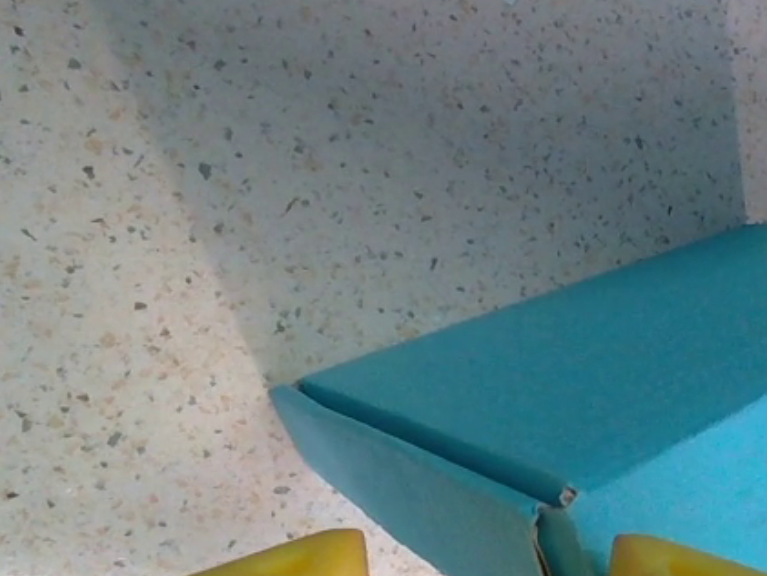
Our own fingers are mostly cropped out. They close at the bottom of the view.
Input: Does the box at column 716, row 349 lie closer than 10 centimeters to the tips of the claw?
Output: yes
